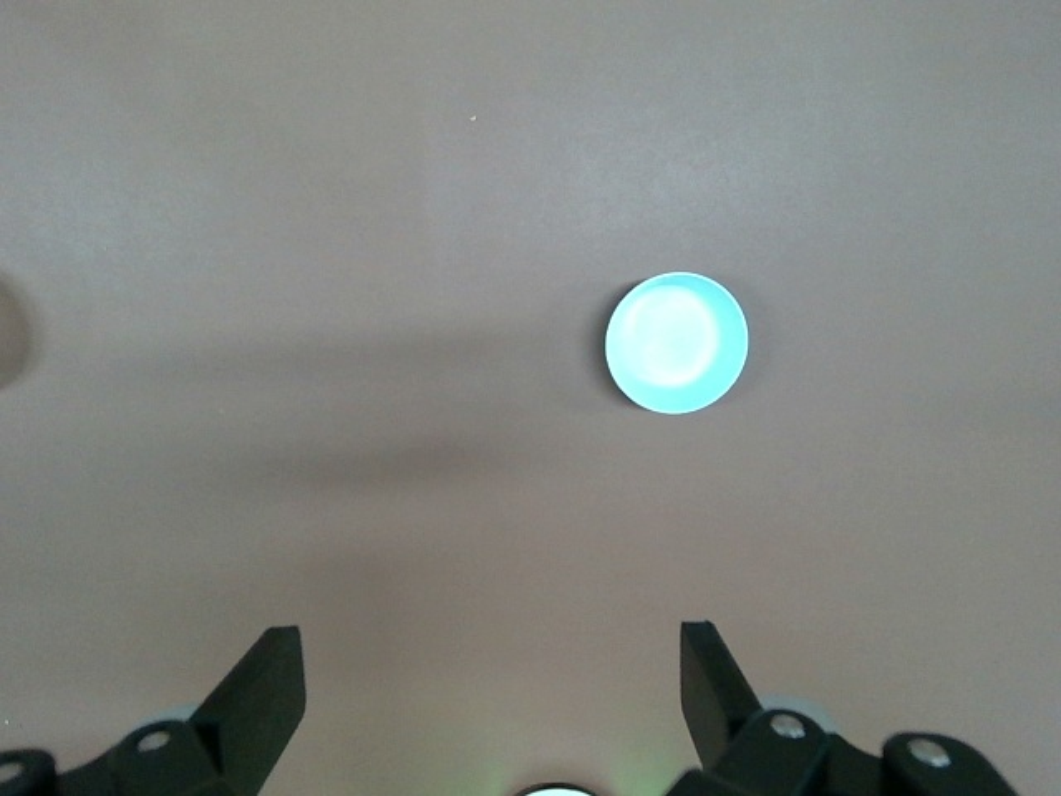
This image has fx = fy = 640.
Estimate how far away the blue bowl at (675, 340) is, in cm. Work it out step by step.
Physical size ≈ 12.5 cm
Opposite edges: (676, 272), (676, 413)
Size in the image = 413 − 272 = 141 px
Depth = focal length × physical size / size in the image = 640 × 12.5 / 141 = 56.7 cm
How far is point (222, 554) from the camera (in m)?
0.643
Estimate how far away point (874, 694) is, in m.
0.663
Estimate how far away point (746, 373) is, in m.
0.589
